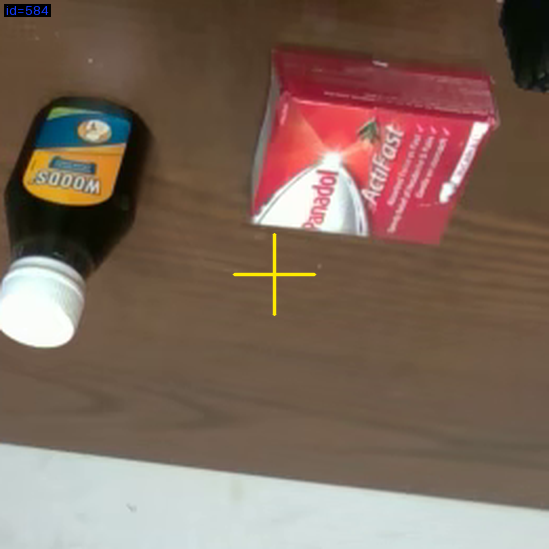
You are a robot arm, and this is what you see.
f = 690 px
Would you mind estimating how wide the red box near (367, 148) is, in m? 0.084
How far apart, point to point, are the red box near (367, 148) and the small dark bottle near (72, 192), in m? 0.116
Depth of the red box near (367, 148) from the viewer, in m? 0.266
